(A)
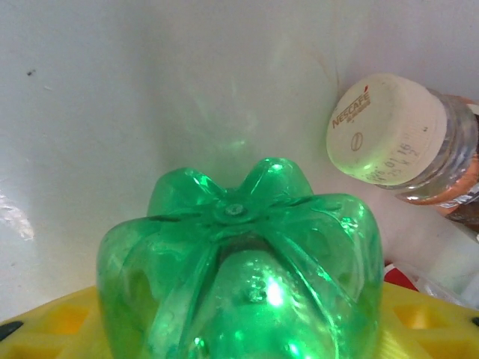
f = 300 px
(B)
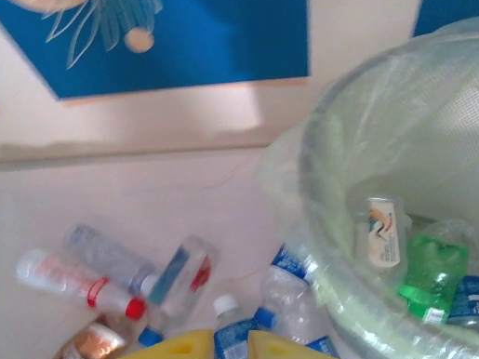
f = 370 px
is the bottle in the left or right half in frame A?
right

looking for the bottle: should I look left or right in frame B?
left

